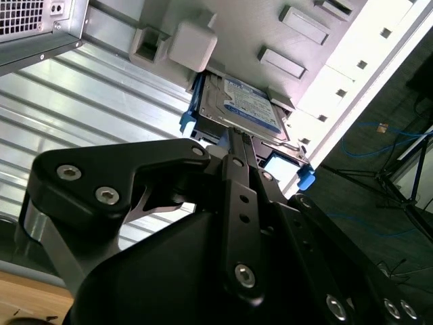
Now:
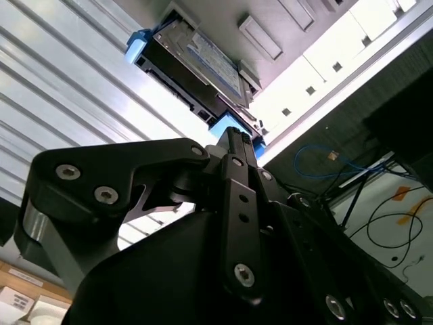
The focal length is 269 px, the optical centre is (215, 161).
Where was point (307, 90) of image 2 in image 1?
[338, 93]
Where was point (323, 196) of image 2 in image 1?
[382, 172]
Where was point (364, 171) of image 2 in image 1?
[421, 137]
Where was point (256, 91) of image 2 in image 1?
[289, 112]
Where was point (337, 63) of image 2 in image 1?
[362, 61]
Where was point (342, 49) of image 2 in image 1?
[363, 47]
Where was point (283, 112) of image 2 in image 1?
[320, 118]
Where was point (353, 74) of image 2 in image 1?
[380, 67]
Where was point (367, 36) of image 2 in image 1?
[385, 29]
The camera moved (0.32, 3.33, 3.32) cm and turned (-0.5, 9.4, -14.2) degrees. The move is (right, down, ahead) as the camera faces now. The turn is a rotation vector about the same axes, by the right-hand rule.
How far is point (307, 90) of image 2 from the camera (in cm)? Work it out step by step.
Same point in image 1: (338, 93)
Lens distortion: small
Corrected for the turn = (338, 93) rotated by (0.5, -9.4, 14.2) degrees = (301, 120)
Parallax in y = 120 − 90 = 30 px
Pixels from centre = 120 − 161 = -41 px
Depth = (focal length × move down − pixels from centre × move ahead) ÷ parallax = (269 × 3.33 − (-41) × 3.32) ÷ 30 = (895.77 − (-136.12)) ÷ 30 = 1031.89 ÷ 30 = 34.4 cm
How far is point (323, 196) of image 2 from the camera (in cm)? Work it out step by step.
Same point in image 1: (382, 172)
Lens distortion: small
Corrected for the turn = (382, 172) rotated by (0.5, -9.4, 14.2) degrees = (320, 201)
Parallax in y = 201 − 196 = 5 px, too small to triangulate
Depth by eye ≈ 136.8 cm
